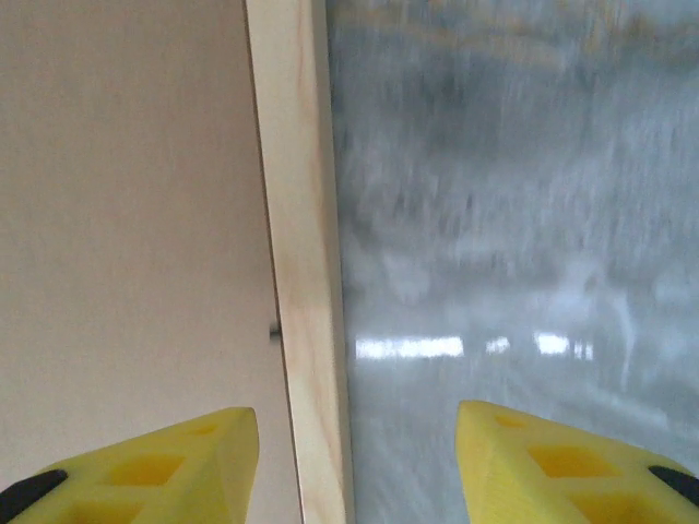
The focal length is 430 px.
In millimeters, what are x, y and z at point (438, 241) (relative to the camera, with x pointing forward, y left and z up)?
(121, -25, 6)

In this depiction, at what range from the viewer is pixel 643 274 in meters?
0.113

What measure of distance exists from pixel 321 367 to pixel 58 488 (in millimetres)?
70

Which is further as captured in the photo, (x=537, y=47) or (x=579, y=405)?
(x=579, y=405)

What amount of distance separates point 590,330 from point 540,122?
6.0 centimetres

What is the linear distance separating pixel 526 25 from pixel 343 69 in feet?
0.148

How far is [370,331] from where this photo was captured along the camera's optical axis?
0.439 ft

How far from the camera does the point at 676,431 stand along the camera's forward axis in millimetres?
126

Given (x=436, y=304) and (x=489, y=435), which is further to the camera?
(x=436, y=304)

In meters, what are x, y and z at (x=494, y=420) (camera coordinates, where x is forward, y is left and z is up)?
(0.080, -0.027, -0.030)

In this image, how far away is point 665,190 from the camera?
10.5 centimetres

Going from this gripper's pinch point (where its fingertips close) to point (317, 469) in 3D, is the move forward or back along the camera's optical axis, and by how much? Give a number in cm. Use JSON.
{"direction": "forward", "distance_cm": 4.5}

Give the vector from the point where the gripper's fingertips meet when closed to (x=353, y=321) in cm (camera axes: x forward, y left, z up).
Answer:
(4.0, 0.0, 1.7)

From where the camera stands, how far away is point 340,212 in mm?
123

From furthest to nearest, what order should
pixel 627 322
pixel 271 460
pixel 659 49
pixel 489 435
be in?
pixel 271 460 > pixel 627 322 > pixel 659 49 > pixel 489 435

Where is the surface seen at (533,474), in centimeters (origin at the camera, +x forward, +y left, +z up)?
(6.2, -2.7, -3.1)

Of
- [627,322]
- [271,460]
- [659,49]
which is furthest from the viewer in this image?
[271,460]

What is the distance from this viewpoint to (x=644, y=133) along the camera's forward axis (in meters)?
0.102

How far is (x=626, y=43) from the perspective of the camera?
97mm

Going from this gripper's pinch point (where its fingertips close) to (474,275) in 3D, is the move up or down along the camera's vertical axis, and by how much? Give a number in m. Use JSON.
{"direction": "up", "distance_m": 0.032}

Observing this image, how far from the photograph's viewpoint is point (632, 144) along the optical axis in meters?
0.104

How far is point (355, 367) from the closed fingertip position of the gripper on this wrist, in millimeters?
46

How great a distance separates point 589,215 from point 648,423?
0.223 ft

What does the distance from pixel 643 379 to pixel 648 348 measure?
1.0 centimetres

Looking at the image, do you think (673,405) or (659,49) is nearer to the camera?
(659,49)

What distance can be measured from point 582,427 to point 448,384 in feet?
0.141

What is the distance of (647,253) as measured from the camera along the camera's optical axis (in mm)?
111
